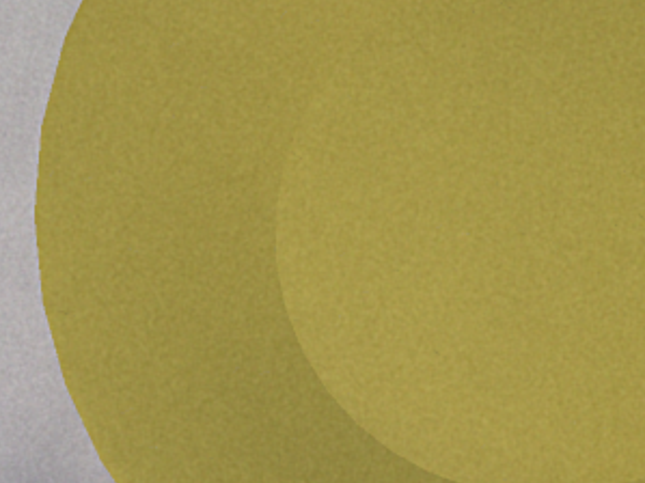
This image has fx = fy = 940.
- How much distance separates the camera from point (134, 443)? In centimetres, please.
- ~20 centimetres
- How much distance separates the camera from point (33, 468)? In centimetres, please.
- ~23 centimetres
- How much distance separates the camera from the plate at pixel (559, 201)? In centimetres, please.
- ~19 centimetres
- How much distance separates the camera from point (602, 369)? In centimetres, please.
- ~20 centimetres
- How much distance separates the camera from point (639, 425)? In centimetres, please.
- ~20 centimetres
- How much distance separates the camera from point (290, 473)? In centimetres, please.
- ~21 centimetres
